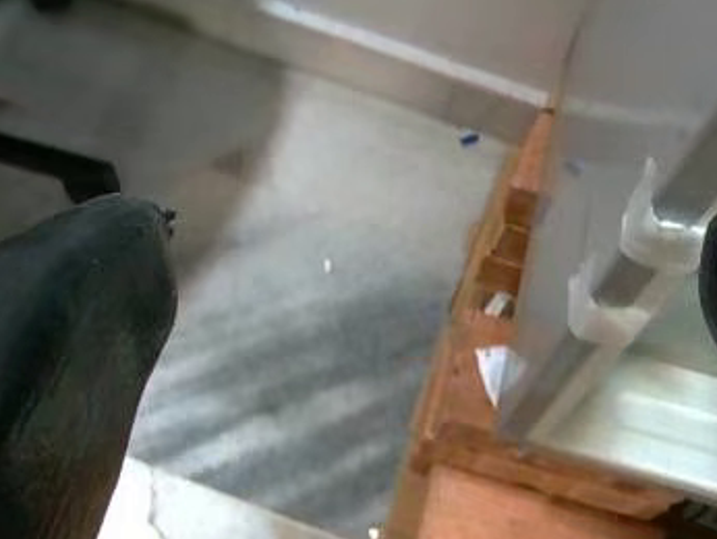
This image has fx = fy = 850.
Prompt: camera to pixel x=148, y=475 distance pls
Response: 78.3 centimetres.

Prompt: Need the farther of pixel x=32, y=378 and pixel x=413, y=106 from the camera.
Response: Pixel x=413, y=106.

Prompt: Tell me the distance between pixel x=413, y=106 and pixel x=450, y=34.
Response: 11.8 centimetres.

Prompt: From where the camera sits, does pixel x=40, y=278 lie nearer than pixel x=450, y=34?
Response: Yes.

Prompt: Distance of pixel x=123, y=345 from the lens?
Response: 8.7 centimetres.

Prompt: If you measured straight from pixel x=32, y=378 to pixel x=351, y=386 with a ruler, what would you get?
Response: 76.8 centimetres.

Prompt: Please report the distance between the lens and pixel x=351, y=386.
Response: 82.7 centimetres.

